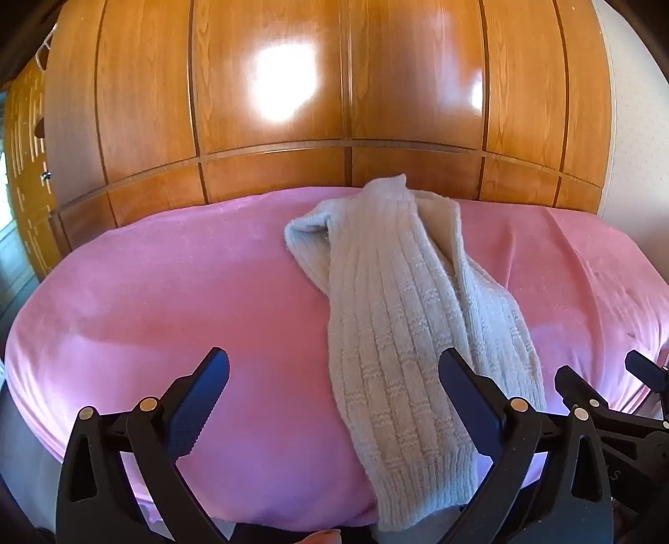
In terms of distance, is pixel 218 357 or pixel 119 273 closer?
pixel 218 357

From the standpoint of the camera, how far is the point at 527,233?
43.1 centimetres

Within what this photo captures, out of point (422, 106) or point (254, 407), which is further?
point (422, 106)

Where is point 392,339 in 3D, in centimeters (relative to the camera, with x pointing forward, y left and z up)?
(19.4, -4.6, -4.8)

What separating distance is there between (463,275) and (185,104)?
0.64 meters

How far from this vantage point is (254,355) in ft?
0.74

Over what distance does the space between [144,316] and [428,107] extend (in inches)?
27.78

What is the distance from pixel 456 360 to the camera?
91mm

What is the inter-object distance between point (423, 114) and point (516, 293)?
47.8cm

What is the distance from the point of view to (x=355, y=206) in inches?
15.28

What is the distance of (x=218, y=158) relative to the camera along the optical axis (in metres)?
0.51

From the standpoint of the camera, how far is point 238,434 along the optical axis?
0.16 meters

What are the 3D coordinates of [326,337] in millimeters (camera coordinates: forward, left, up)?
(243, 7, -58)

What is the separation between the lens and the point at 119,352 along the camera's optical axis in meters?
0.21

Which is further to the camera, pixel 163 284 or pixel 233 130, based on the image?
pixel 233 130

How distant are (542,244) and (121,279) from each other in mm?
785

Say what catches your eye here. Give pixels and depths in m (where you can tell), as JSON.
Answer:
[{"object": "pink blanket", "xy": [166, 293], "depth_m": 0.294}, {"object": "wooden door", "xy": [25, 175]}, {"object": "pale grey-white ribbed knit garment", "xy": [397, 317]}, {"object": "glossy wooden panelled wardrobe", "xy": [334, 104], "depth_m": 0.479}]

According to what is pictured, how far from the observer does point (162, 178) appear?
0.50 meters
